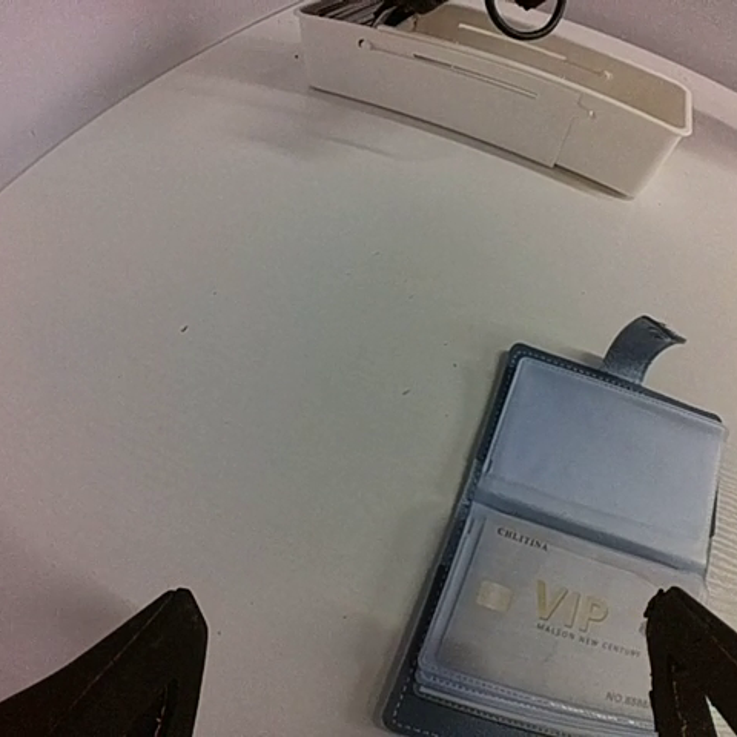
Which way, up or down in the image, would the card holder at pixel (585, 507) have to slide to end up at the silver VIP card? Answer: down
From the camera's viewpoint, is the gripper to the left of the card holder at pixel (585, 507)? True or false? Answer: true
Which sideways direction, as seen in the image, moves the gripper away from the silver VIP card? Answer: left
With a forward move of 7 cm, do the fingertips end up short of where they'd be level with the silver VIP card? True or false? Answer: false
